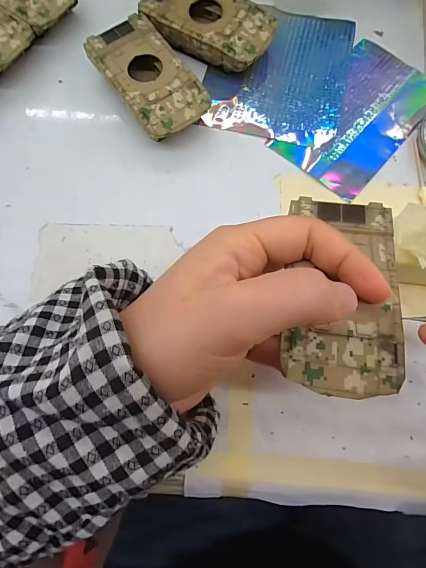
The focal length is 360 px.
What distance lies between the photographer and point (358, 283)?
0.506 ft

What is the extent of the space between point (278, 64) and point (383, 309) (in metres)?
0.219

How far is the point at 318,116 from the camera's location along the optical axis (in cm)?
26.4

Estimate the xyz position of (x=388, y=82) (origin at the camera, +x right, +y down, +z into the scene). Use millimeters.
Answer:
(131, -151, 269)

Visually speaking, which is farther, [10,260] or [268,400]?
[10,260]

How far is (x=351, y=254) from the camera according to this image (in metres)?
0.154

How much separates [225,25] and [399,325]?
24.1cm

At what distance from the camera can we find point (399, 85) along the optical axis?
0.269 m

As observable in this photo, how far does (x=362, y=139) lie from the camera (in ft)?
0.842

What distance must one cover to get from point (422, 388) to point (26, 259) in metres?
0.261

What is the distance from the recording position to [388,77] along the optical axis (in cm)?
27.0

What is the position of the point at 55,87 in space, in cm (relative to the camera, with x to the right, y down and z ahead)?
(-12.2, -15.1, 27.7)

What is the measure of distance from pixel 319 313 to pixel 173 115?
0.602ft

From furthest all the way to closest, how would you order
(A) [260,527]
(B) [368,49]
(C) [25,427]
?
(A) [260,527] → (B) [368,49] → (C) [25,427]

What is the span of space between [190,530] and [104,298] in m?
0.296

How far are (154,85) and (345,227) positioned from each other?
0.543 ft

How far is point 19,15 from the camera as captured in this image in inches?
10.51

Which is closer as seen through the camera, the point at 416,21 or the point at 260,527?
the point at 416,21

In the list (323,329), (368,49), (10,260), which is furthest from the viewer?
(368,49)

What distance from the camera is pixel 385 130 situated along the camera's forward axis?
10.20 inches

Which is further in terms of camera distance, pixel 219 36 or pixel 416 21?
pixel 416 21

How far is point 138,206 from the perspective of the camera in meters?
0.249

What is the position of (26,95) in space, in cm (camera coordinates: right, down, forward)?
(-14.3, -14.4, 27.5)
